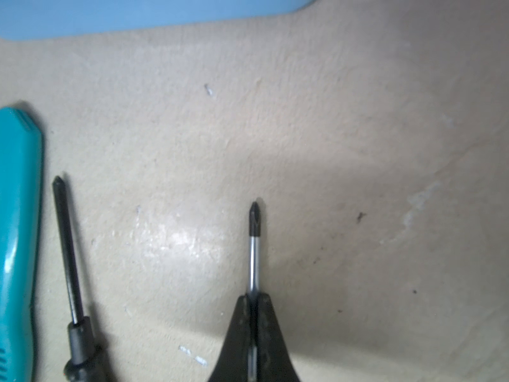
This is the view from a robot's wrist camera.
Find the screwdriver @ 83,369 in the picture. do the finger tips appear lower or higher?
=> higher
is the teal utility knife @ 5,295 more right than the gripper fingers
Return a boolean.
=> false
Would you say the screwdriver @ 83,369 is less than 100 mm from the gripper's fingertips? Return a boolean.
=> true
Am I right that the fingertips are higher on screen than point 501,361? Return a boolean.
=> true
